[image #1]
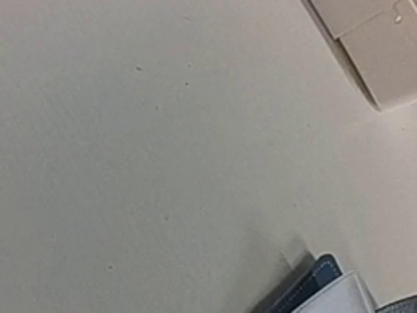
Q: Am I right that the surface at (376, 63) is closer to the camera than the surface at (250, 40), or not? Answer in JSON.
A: {"estimate": false}
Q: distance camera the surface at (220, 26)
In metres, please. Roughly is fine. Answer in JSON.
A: {"estimate_m": 0.28}
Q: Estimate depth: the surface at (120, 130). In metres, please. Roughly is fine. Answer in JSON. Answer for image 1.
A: {"estimate_m": 0.21}
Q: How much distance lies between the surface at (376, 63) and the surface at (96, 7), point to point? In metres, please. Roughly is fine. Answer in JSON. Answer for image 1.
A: {"estimate_m": 0.20}
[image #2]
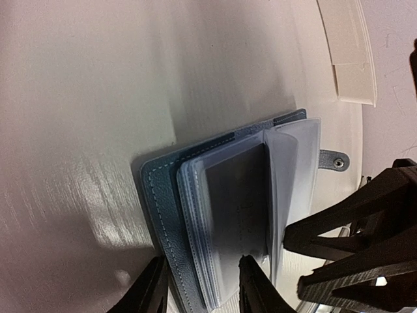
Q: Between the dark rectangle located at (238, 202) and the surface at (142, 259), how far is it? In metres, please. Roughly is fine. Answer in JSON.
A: {"estimate_m": 0.06}
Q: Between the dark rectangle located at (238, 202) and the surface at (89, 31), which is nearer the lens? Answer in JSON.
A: {"estimate": "surface at (89, 31)"}
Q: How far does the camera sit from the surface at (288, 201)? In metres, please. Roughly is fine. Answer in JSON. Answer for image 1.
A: {"estimate_m": 0.25}
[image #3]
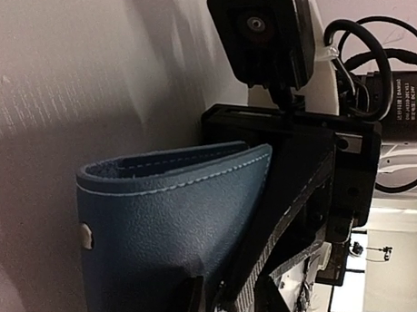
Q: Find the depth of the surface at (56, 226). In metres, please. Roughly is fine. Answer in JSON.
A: {"estimate_m": 0.09}
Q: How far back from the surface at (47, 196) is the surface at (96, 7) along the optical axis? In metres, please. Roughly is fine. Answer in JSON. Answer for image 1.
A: {"estimate_m": 0.05}
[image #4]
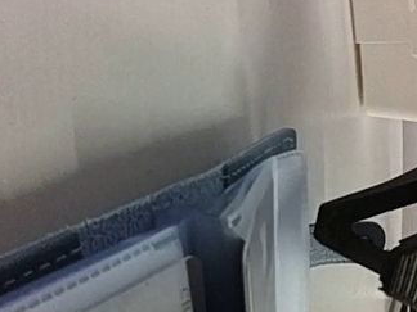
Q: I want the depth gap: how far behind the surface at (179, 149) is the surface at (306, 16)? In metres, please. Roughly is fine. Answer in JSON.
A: {"estimate_m": 0.10}
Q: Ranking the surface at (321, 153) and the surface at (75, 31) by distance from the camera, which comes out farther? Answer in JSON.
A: {"estimate": "surface at (321, 153)"}
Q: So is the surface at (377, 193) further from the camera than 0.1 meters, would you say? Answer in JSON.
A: {"estimate": true}
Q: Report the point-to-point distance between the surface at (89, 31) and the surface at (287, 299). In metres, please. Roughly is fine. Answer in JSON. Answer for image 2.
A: {"estimate_m": 0.32}
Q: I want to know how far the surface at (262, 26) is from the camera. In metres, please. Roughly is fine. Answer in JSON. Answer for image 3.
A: {"estimate_m": 0.11}
